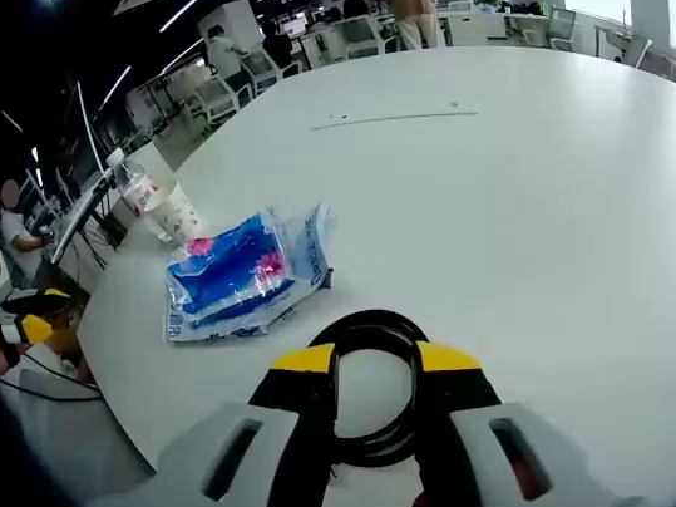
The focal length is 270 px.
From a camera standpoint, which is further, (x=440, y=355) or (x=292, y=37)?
(x=292, y=37)

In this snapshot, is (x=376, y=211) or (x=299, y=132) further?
(x=299, y=132)

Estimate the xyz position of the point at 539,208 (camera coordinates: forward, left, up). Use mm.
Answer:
(189, -184, 37)

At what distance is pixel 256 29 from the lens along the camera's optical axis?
130.59 inches

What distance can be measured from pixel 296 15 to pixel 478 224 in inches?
150.83

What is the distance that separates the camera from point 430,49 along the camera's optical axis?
657 millimetres

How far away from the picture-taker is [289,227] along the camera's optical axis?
0.270 m

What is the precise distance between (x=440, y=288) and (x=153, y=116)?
5.809 meters

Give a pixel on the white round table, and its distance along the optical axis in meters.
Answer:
(557, 185), 0.195 meters

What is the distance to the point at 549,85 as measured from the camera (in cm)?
31.7

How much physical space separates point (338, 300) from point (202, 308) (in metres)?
0.137

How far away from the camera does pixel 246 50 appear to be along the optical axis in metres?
2.214

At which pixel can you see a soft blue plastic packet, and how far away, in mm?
[243, 274], 237 mm

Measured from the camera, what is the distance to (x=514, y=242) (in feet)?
0.599

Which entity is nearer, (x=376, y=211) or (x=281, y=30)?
(x=376, y=211)

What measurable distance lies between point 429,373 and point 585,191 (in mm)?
257

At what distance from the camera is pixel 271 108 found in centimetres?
65.2

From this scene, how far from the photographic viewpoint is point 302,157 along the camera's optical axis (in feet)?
1.250

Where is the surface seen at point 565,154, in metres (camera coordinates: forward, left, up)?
(0.212, -0.267, 0.111)
